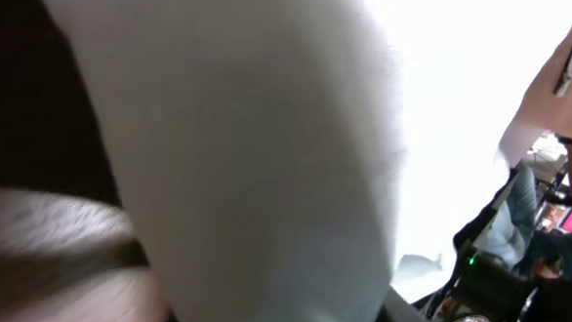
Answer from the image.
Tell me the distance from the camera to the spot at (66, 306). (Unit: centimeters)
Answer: 6.8
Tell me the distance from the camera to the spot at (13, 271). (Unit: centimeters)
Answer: 6.8
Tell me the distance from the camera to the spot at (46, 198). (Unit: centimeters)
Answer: 6.6
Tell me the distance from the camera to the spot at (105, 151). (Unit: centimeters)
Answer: 6.9
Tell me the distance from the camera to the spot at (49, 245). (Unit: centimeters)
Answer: 7.0
